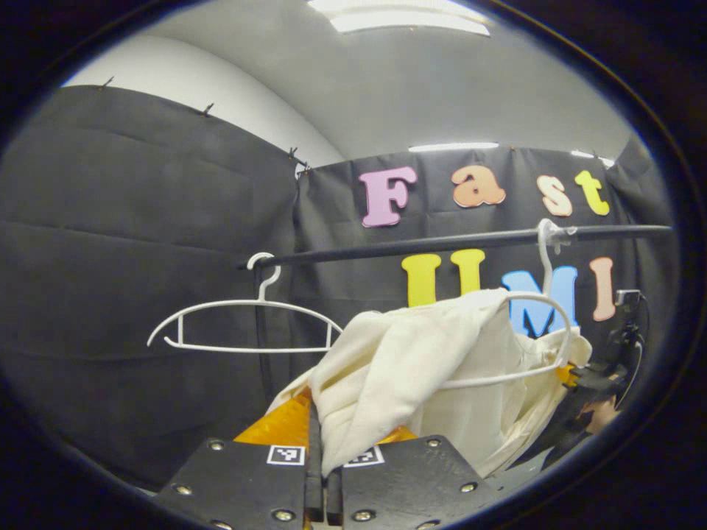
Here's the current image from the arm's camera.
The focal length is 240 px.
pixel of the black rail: (442, 241)
